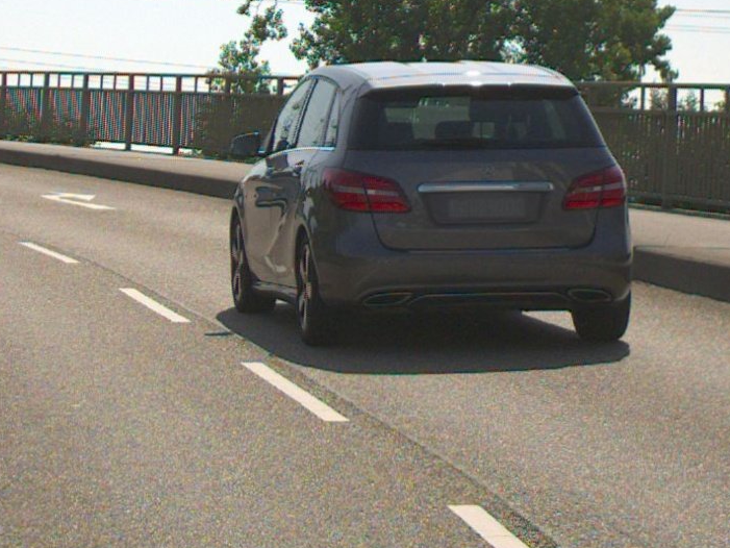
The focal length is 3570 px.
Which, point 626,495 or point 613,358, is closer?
point 626,495

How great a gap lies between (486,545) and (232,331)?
9.48 metres

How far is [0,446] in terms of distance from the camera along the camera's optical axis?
14.8m

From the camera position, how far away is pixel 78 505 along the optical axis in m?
12.8

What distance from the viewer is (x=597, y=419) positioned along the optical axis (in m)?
15.8

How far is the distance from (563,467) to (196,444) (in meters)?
1.77

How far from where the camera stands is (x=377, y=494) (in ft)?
43.0

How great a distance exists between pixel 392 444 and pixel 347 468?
3.19ft

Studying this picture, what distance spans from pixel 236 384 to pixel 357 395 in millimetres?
856

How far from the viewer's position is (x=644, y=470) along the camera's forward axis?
13.8m

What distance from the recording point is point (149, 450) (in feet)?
48.2

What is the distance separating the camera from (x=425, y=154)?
59.6ft

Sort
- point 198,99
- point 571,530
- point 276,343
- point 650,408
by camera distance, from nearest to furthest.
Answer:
point 571,530, point 650,408, point 276,343, point 198,99

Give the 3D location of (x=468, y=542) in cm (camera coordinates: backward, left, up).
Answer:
(-1183, -34, -88)

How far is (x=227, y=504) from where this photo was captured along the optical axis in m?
12.8

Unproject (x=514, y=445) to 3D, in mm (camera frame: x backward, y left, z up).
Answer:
(-14768, -614, -698)

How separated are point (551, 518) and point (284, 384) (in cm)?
539

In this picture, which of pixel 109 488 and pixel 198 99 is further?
pixel 198 99

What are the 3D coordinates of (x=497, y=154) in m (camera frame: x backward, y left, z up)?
(-18.16, -0.67, 0.60)

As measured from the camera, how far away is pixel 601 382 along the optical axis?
17530mm

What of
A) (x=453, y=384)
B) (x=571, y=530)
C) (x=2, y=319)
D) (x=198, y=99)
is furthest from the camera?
(x=198, y=99)

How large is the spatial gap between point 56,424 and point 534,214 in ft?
11.7

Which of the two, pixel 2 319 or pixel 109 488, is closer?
pixel 109 488
